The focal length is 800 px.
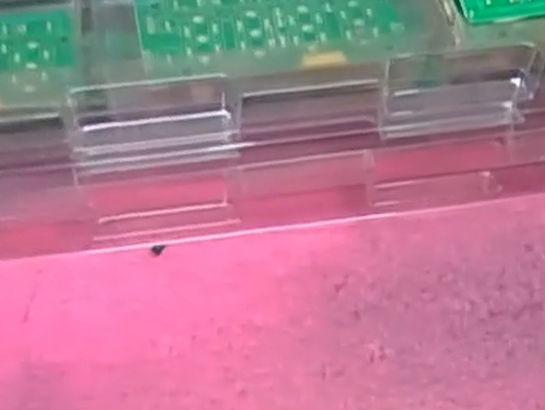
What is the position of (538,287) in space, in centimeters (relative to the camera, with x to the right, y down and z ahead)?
(9.4, 2.9, 28.1)

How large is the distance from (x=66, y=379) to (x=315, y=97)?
0.12 m

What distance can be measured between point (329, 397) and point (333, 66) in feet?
0.36

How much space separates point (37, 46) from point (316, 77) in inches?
3.84

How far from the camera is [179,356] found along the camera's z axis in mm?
260

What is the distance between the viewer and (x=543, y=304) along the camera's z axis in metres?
0.28

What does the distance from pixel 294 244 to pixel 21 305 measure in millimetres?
96

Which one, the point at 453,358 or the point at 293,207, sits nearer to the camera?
the point at 453,358

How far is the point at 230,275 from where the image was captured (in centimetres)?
27.9

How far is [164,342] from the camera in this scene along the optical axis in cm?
26.3

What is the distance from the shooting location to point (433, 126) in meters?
0.28

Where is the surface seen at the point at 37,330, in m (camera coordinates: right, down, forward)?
(-0.077, 0.041, 0.265)

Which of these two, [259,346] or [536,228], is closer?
[259,346]

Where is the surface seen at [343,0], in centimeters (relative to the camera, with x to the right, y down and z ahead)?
(2.7, -7.6, 30.0)

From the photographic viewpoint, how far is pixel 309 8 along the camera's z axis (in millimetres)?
296

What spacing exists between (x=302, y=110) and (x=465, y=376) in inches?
3.99

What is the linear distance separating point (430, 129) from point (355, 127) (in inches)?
1.10

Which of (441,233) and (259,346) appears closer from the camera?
(259,346)

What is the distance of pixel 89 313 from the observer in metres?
0.27

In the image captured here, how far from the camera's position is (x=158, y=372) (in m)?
0.26

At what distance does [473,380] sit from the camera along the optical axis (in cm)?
25.9
